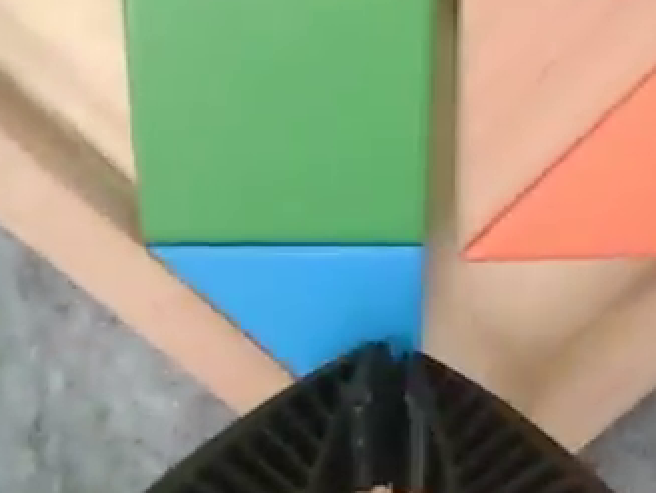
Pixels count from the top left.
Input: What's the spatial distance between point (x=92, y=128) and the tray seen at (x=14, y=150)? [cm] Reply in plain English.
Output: It comes to 1.0 cm.
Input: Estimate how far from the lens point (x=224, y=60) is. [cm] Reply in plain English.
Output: That's 10.9 cm.
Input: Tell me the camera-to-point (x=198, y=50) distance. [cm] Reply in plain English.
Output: I'd say 10.9 cm.
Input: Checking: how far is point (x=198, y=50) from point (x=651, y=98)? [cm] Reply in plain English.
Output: I get 5.7 cm.
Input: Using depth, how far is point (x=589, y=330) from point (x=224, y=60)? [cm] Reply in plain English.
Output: Looks like 6.3 cm.
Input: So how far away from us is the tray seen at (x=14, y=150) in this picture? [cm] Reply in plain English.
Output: Its depth is about 11.4 cm.
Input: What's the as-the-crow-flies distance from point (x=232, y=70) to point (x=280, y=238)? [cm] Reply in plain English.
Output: Best guess: 2.2 cm.
